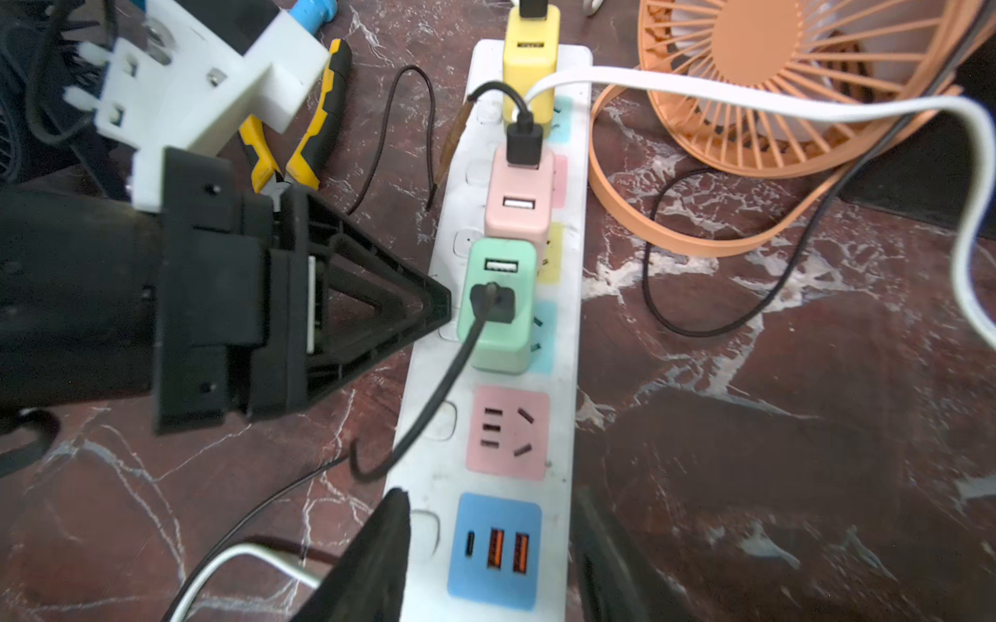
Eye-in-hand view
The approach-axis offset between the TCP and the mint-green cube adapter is 2.4 in.
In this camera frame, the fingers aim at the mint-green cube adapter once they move up.
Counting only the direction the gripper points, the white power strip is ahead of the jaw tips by 1.6 in.
